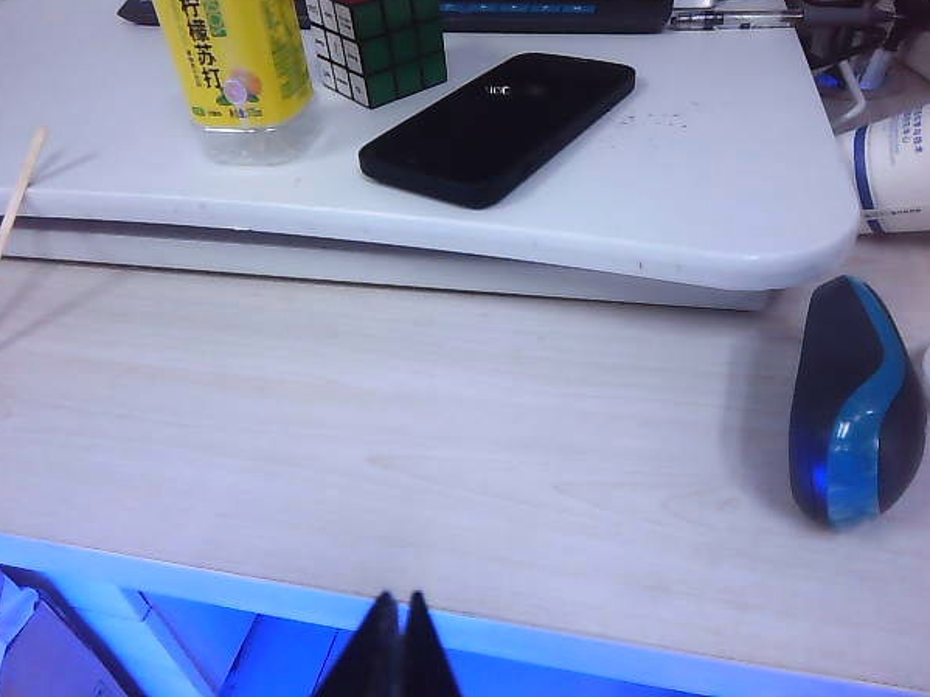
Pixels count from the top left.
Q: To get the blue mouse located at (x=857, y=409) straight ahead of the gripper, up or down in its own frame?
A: down
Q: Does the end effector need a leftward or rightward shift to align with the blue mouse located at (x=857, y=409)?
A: right
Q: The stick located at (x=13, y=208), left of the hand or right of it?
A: left
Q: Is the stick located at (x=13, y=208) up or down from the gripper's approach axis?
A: down
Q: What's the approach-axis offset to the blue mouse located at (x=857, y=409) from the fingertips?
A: roughly 4.4 in
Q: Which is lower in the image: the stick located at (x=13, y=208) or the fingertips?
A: the fingertips
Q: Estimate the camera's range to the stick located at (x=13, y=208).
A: roughly 14.5 in
